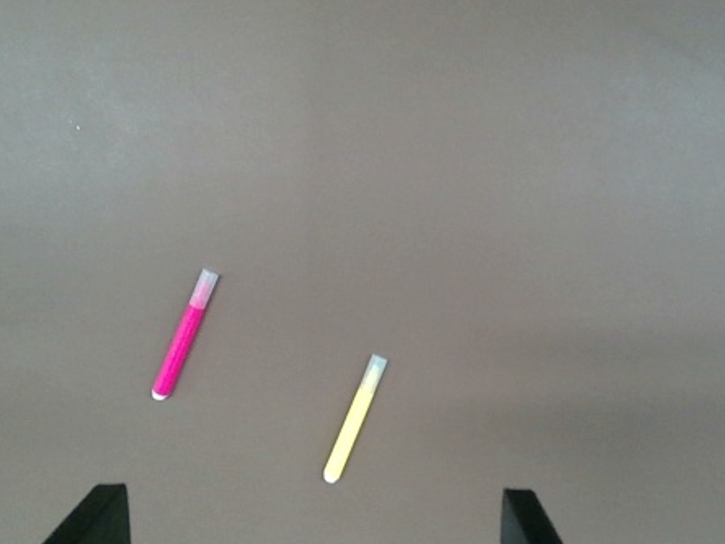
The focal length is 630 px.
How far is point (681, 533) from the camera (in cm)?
63.4
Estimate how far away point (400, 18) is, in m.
0.570
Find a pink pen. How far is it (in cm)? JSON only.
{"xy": [186, 330], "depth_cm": 59.6}
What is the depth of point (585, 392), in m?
0.614
